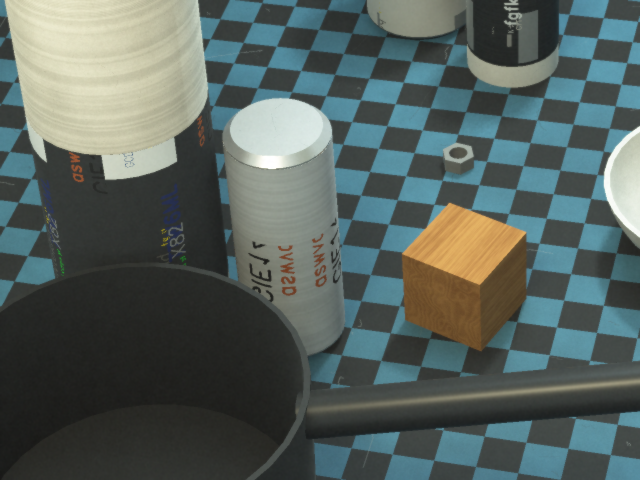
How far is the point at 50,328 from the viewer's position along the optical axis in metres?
1.113

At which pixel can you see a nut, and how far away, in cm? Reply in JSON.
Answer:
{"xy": [458, 158], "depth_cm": 129.9}

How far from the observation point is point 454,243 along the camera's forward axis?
1.176 meters

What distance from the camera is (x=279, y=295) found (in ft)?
3.780

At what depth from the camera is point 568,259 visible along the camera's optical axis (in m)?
1.230

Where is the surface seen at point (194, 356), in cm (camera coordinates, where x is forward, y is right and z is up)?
(113.6, -6.2, -5.7)

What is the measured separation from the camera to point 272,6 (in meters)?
1.419

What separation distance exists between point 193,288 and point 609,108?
0.330m

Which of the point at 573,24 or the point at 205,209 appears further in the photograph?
the point at 573,24

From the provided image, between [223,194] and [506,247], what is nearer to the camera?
[506,247]

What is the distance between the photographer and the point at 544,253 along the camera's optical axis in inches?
48.63

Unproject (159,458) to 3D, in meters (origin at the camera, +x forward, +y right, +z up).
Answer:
(1.133, -0.079, -0.107)

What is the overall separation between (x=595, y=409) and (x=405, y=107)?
1.234 ft

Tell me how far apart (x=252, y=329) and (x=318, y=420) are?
3.45 inches

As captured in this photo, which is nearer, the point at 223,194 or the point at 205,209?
the point at 205,209

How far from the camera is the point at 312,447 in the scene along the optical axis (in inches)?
41.58

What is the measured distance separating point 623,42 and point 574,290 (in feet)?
0.719

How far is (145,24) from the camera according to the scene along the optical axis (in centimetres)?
103.2
